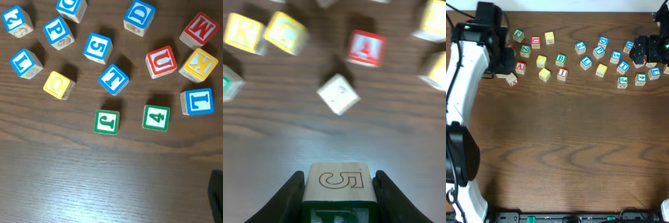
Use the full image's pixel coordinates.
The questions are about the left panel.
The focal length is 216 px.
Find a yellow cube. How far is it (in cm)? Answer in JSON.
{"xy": [58, 83], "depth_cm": 29.4}
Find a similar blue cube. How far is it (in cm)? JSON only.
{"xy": [196, 102], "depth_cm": 26.2}
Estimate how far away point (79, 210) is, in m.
0.325
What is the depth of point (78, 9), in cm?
29.0
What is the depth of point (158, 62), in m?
0.269
